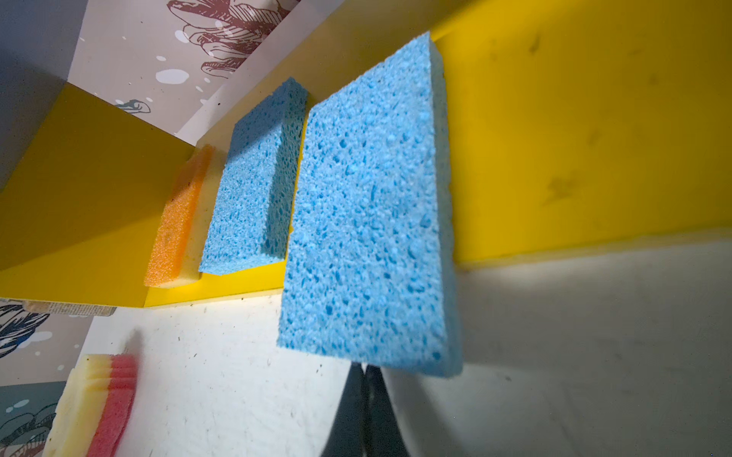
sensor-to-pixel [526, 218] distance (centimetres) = 7.8
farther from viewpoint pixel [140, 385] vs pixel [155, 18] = pixel [155, 18]
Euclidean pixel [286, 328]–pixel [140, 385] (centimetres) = 25.9
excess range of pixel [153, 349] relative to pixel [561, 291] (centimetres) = 18.0
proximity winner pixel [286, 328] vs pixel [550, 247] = pixel [550, 247]
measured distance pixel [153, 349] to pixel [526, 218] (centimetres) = 33.8
